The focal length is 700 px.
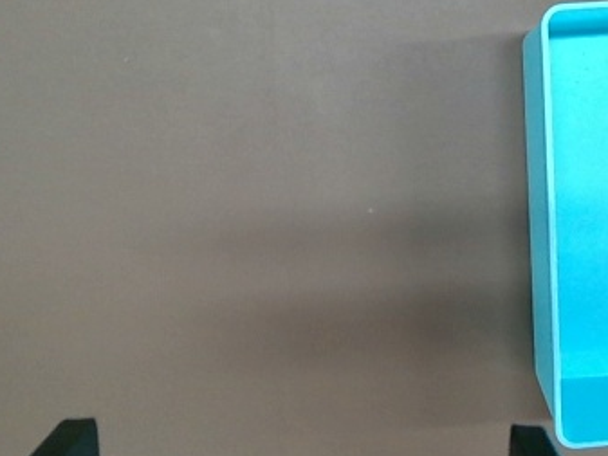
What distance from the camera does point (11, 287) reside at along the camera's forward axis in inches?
24.59

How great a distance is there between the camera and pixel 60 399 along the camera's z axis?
2.097 feet

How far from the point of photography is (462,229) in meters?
0.581

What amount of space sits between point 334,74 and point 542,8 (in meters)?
0.177

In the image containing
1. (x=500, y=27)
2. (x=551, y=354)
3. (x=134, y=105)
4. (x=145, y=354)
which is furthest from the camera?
(x=145, y=354)

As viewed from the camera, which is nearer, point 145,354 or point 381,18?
point 381,18

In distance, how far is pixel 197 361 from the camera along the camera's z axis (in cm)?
62.2

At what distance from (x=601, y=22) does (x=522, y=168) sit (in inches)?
5.20

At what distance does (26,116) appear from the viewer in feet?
1.956

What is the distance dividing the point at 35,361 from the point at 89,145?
0.198 metres

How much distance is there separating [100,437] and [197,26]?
369 millimetres

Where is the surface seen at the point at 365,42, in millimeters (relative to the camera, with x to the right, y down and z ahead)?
(50, -152, 560)

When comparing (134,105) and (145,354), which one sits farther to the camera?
(145,354)

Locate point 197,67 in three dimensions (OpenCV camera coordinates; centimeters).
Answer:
(-8.7, -13.3, 57.6)

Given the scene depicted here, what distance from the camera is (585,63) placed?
54.8 cm

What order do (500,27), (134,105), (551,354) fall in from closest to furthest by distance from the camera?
(551,354) → (500,27) → (134,105)

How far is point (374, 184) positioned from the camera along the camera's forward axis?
58.1 centimetres

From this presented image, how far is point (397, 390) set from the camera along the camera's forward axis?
61.1cm

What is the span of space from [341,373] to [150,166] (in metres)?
0.241

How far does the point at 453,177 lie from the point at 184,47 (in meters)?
0.246

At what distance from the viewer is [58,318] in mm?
626

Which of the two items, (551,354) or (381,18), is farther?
(381,18)

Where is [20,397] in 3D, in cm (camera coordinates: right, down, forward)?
(-24.8, 14.8, 64.2)
